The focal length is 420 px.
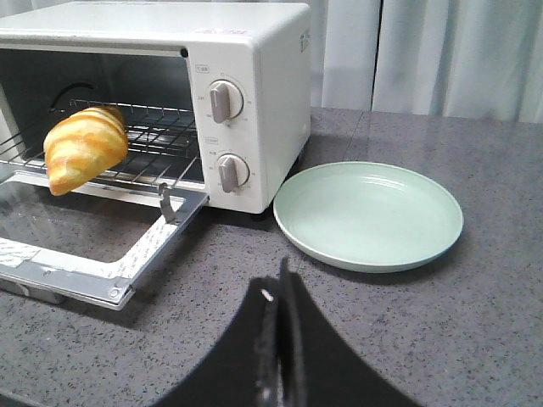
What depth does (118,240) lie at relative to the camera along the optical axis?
0.46 m

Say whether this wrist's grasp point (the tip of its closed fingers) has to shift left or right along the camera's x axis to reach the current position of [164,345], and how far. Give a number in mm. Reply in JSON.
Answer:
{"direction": "left", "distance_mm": 87}

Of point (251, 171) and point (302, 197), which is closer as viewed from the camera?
point (251, 171)

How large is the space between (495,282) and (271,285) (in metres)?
0.35

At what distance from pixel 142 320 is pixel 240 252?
0.12 meters

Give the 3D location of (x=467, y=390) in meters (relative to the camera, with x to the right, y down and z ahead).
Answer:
(0.139, 0.138, 0.296)

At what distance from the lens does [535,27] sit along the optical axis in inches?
24.13

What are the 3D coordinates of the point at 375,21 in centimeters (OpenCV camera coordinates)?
(17.0, -27.5, 67.2)

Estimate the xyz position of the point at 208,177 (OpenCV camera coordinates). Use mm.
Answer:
(-63, -17, 435)

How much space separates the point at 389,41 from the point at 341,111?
138 millimetres

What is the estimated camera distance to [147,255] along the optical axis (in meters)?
0.37

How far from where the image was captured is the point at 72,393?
0.999 feet

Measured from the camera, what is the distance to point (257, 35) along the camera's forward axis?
36.5 cm

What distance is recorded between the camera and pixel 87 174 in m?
0.41

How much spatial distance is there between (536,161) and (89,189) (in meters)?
0.58

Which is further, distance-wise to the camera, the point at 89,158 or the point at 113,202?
the point at 113,202

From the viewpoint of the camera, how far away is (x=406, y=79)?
0.71 m

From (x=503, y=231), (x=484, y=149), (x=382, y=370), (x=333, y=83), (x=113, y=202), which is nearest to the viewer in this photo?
(x=382, y=370)

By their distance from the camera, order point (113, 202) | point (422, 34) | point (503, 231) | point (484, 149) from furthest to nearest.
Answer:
point (422, 34), point (484, 149), point (113, 202), point (503, 231)

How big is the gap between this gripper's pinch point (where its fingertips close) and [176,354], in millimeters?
245

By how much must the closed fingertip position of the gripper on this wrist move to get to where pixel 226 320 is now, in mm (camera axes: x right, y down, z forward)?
(-39, 76, 240)

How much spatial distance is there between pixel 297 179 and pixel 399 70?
0.33 metres

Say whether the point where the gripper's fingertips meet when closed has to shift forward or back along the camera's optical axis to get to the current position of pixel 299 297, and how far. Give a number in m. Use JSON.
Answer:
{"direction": "back", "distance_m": 0.019}

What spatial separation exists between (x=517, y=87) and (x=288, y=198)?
45.0 centimetres

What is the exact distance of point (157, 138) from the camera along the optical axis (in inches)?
23.63

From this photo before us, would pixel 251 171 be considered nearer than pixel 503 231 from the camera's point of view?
Yes

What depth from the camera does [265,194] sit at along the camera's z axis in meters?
0.43
